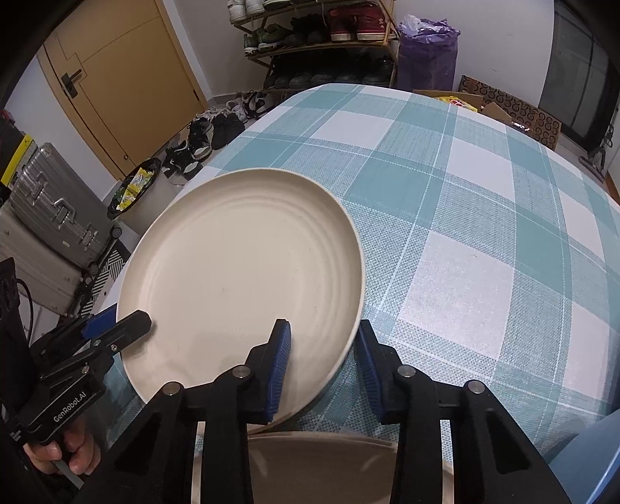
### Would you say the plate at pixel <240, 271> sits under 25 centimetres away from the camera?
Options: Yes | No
Yes

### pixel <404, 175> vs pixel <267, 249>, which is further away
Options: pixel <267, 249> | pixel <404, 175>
pixel <404, 175>

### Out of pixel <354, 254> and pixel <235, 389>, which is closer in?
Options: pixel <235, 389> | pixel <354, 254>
pixel <235, 389>

